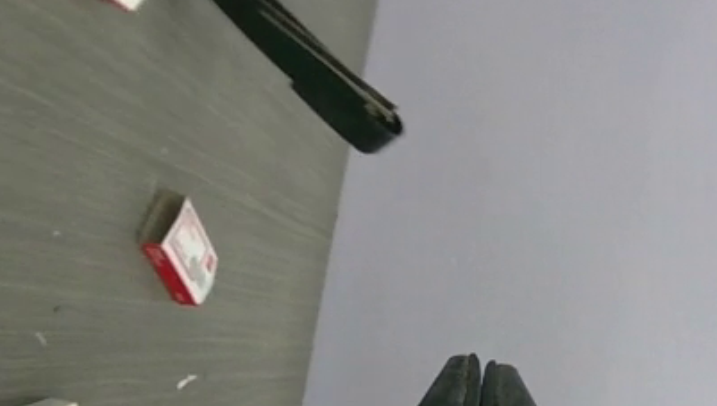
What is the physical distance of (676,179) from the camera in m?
0.798

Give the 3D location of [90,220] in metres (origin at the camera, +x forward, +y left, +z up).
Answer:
(0.420, 0.133, -0.010)

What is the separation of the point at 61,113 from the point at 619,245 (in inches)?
23.18

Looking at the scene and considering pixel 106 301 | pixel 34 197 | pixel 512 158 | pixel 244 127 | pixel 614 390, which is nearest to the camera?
pixel 34 197

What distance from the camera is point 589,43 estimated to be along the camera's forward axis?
84.7cm

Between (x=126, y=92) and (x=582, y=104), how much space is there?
0.543 meters

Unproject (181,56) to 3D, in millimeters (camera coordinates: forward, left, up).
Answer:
(490, 101, 85)

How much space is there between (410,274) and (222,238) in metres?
0.309

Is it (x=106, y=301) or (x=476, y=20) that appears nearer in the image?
(x=106, y=301)

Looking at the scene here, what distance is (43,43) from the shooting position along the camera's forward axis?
0.372m

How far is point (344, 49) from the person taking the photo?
0.786 meters

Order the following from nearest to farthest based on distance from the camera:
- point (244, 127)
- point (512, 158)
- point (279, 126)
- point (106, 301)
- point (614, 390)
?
point (106, 301) → point (244, 127) → point (279, 126) → point (614, 390) → point (512, 158)

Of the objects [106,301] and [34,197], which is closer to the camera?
[34,197]

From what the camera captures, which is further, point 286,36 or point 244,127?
point 244,127

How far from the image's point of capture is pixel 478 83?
2.837ft

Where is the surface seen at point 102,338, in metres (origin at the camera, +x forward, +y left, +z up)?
(0.443, 0.137, -0.075)

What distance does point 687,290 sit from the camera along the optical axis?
30.45 inches

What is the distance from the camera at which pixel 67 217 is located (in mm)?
401

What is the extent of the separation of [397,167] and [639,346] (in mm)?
326

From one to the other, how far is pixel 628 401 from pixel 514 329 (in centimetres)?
14.3

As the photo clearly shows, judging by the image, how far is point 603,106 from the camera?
83.0 cm

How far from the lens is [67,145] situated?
39.5 centimetres

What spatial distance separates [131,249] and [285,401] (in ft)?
1.146
